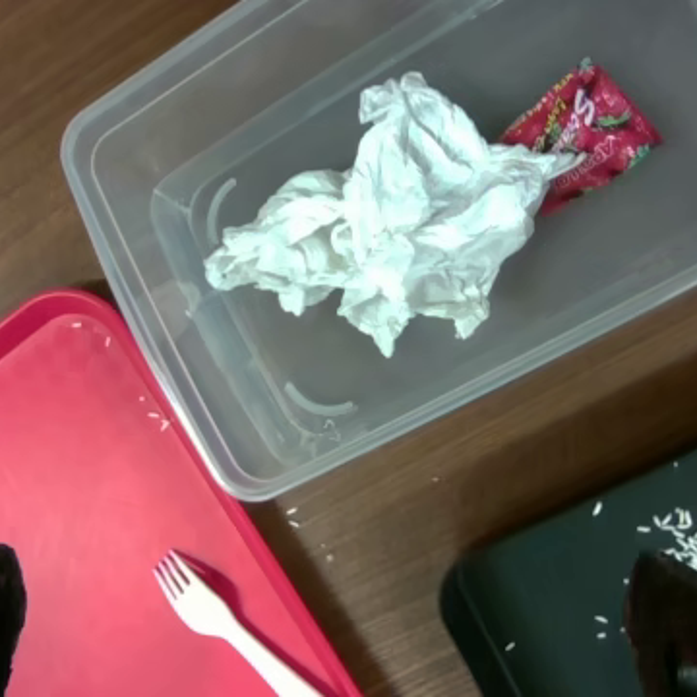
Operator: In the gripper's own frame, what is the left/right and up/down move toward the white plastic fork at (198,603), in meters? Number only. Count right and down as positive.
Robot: (-0.072, 0.209)
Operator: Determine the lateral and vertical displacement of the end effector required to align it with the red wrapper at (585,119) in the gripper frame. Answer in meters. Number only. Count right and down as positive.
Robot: (0.127, -0.045)
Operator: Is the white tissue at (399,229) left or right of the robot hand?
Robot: right
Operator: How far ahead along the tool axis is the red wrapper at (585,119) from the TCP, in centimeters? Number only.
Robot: 25.4
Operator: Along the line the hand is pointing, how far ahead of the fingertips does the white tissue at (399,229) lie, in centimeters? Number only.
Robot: 22.8
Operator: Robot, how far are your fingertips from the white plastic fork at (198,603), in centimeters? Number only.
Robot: 29.2
